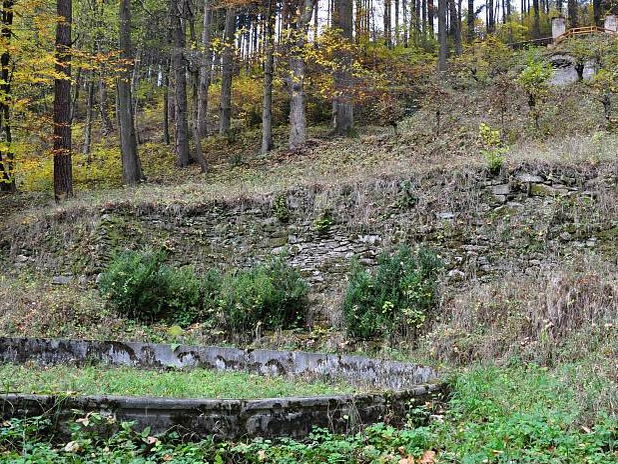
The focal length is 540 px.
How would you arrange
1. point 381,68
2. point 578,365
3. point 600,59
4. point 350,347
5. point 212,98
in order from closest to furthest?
point 578,365 → point 350,347 → point 600,59 → point 381,68 → point 212,98

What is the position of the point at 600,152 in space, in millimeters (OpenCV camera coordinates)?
(5769, -1570, 10514)

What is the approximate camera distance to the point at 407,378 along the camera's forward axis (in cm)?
683

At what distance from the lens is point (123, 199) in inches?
554

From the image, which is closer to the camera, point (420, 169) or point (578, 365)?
point (578, 365)

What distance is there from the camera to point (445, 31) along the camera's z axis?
22787mm

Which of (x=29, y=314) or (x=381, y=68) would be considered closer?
(x=29, y=314)

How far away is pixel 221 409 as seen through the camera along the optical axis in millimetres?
4709

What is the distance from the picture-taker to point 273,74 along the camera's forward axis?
17.9 meters

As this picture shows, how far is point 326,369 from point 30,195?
13.4 m

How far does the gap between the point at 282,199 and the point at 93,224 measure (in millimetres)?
4668

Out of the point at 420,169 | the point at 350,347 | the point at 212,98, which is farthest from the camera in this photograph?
the point at 212,98

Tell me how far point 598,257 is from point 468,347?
3.09 metres

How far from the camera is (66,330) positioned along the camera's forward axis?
954 centimetres

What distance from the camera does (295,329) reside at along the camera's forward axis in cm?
971

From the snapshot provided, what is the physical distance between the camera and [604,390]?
505 centimetres

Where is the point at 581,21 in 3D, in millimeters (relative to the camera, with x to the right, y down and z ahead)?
(15846, -12213, 30915)

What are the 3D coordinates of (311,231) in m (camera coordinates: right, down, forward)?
(0.07, -0.01, 12.09)

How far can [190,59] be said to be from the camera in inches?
725

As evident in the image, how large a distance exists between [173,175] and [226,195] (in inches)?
188

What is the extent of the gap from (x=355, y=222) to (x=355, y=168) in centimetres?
272

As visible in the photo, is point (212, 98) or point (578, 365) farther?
point (212, 98)

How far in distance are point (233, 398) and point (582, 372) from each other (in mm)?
3758
